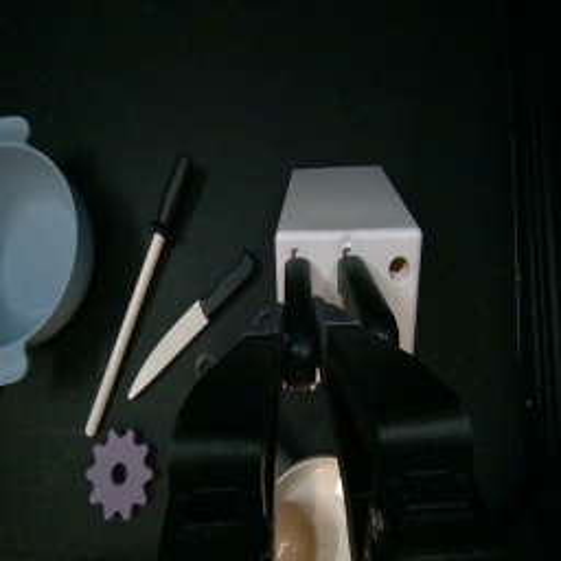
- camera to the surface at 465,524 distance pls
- About 64 mm.
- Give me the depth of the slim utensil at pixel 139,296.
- About 294 mm.
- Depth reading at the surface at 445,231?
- About 299 mm.
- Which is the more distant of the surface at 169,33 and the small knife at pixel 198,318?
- The surface at 169,33.
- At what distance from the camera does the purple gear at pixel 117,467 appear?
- About 284 mm.
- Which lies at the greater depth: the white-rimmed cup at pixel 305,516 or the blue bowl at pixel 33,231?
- The blue bowl.
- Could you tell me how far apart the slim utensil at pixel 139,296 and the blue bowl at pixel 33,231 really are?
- About 111 mm.
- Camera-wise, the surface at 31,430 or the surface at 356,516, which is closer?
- The surface at 356,516.
